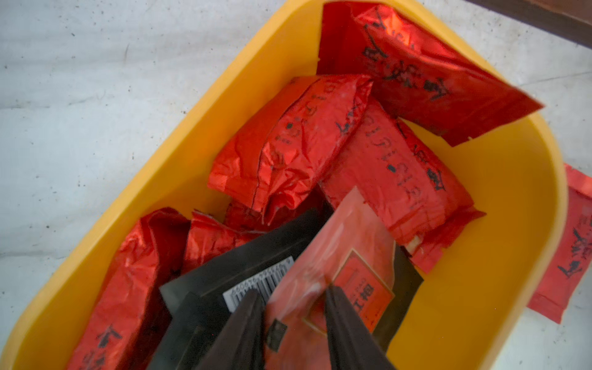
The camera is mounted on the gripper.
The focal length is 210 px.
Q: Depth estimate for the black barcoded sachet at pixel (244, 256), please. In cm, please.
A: 9.3
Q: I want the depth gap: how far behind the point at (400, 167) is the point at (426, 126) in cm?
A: 2.8
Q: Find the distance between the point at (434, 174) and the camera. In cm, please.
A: 11.0
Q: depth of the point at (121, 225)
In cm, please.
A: 8.4
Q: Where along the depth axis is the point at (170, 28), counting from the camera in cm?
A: 15.4
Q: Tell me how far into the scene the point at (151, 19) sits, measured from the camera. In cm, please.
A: 15.4
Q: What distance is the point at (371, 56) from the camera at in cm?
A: 10.8
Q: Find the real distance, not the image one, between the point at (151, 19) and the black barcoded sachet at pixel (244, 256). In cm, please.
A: 17.6
